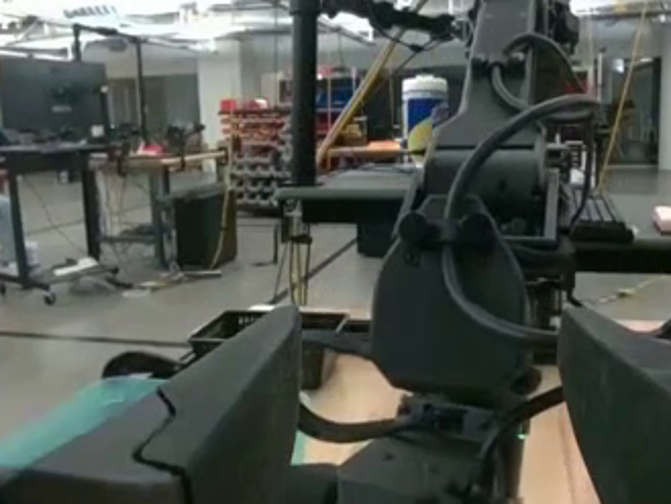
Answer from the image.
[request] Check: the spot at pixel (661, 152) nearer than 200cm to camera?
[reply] no
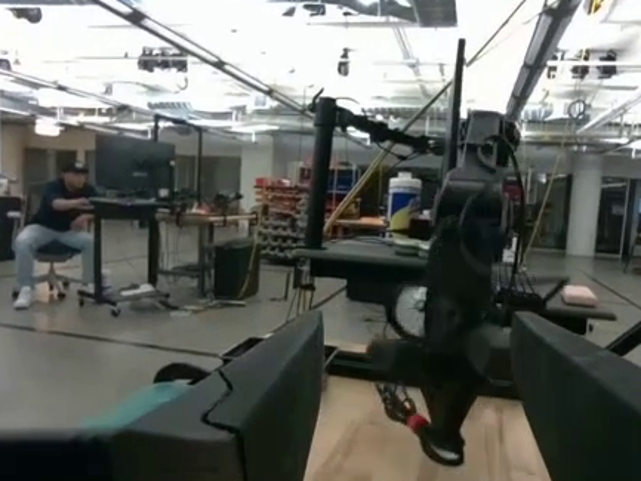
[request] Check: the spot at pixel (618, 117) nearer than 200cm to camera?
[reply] no
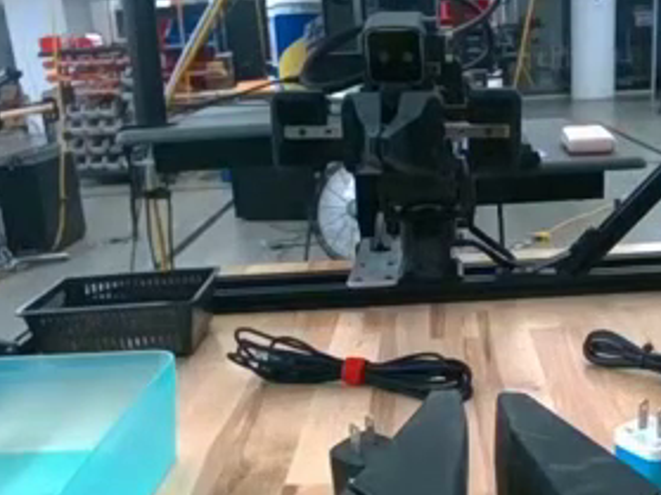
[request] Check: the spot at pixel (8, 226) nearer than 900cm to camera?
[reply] yes
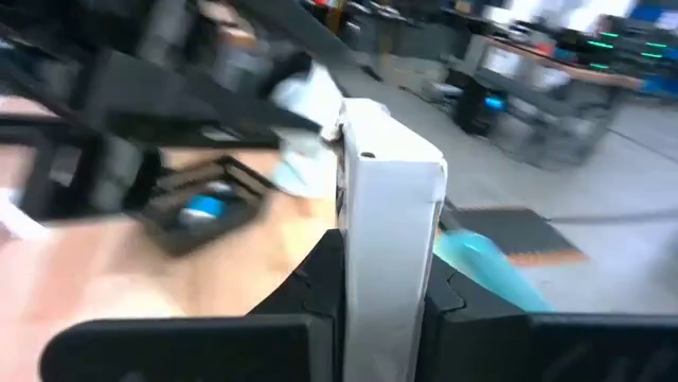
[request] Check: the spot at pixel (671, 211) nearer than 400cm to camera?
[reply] yes
